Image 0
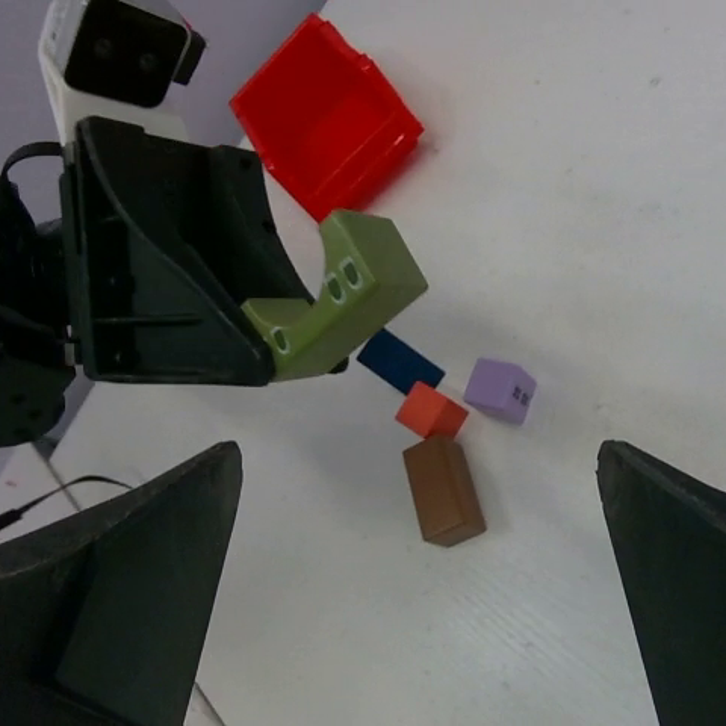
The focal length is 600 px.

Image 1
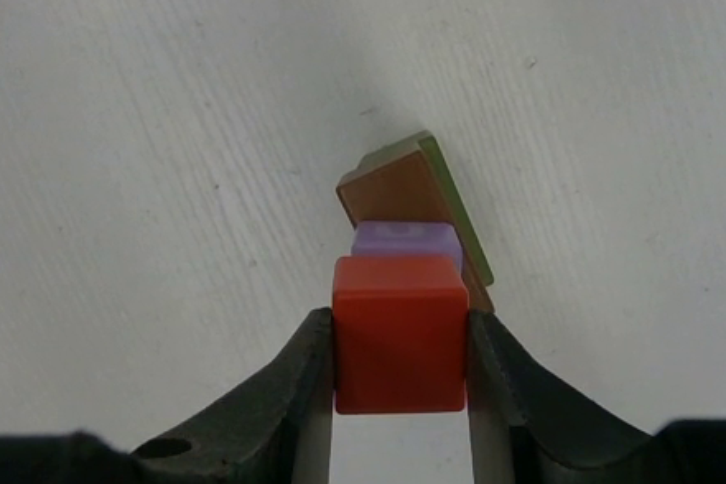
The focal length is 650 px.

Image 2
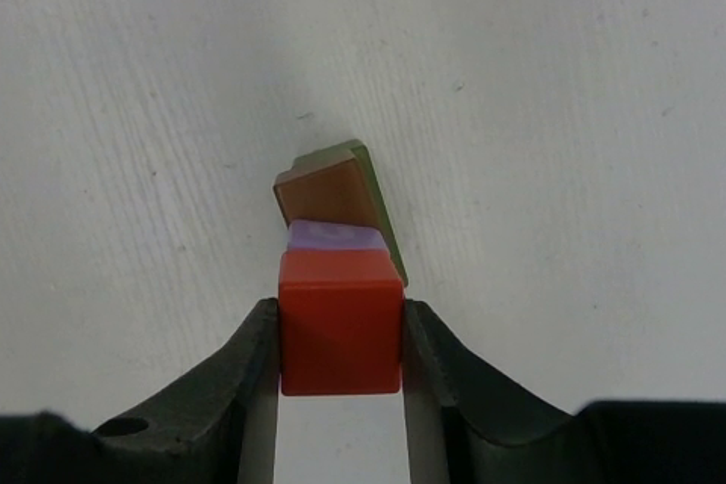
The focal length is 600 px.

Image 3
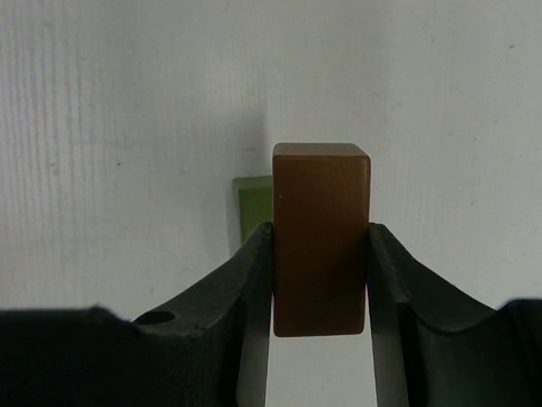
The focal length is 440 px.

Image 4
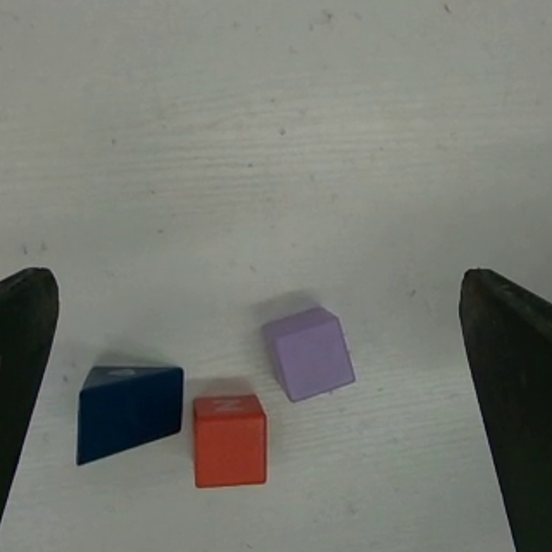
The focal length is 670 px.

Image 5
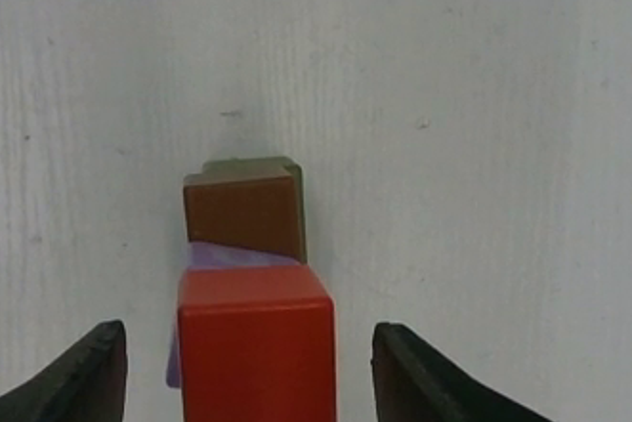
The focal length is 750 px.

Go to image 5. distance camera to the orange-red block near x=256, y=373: 0.14 m.
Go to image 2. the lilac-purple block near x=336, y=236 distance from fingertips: 0.03 m.
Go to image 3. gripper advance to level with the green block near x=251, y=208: 0.06 m.
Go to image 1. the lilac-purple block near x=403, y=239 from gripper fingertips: 0.03 m.
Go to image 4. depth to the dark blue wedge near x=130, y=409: 0.28 m.
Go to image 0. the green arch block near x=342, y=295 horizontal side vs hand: Left.
